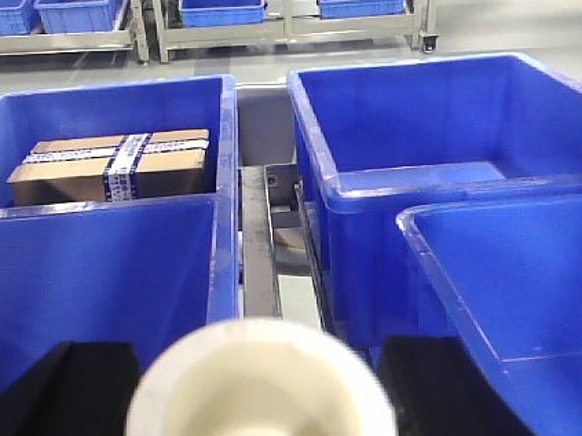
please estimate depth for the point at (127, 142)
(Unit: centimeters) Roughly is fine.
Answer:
85 centimeters
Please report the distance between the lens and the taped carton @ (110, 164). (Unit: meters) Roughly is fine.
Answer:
0.79 meters
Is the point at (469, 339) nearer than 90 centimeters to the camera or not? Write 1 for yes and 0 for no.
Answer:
1
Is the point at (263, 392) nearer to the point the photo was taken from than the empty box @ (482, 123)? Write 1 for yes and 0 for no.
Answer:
1
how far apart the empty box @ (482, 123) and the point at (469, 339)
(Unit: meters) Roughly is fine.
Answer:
0.62 meters
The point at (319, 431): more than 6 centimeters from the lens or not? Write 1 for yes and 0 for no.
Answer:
1
